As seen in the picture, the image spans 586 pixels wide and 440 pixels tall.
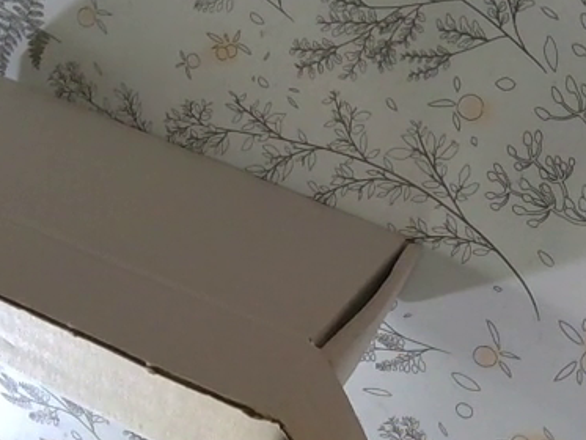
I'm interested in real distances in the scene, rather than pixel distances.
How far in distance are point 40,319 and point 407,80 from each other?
158 mm

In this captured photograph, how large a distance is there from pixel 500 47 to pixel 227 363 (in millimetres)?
159

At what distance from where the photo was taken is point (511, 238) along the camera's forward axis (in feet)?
0.699

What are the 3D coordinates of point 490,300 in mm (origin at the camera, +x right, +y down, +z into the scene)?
(72, 29, 217)

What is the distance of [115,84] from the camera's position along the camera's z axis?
0.258 m

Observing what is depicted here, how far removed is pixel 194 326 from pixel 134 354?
0.53 inches

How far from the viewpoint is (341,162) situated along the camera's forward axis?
23.0cm

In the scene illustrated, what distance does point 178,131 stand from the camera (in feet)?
0.824

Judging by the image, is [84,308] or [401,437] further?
[401,437]

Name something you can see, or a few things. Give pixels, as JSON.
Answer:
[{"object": "box", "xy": [82, 228]}]

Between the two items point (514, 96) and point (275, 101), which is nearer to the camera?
point (514, 96)

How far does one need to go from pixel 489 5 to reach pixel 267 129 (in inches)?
3.58

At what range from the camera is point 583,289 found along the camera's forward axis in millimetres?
207

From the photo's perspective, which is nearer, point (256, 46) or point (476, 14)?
point (476, 14)

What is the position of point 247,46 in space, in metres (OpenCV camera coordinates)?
(-0.017, -0.066, 0.238)

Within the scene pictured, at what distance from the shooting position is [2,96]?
228 mm

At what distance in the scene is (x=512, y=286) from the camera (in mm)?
214

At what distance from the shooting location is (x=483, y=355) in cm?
22.0
